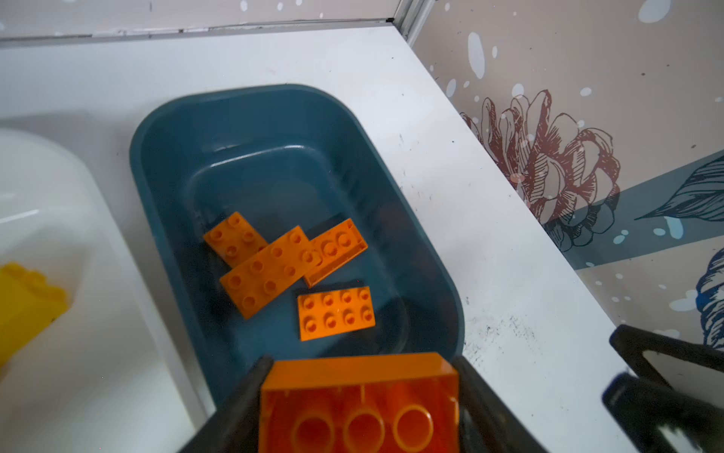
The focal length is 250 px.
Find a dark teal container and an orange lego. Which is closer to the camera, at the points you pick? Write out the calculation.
Dark teal container: pixel (175, 129), depth ~ 17.7 cm
Orange lego: pixel (358, 392), depth ~ 7.7 cm
Compare the depths: 7.7 < 17.7
Closer to the camera: orange lego
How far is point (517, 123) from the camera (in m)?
0.405
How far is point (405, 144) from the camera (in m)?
0.335
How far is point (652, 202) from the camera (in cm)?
31.8
